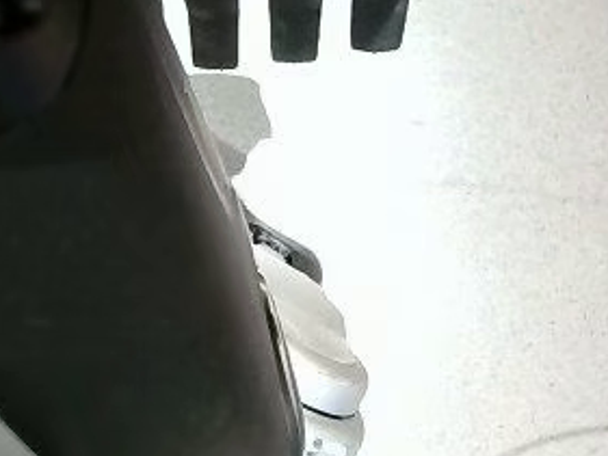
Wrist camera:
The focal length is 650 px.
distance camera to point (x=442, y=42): 61.2 cm.
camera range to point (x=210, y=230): 6.7 cm.
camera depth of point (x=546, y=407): 63.6 cm.
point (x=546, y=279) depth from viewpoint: 62.2 cm.
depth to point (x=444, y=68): 61.4 cm.
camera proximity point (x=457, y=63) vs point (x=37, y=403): Point (x=37, y=403).
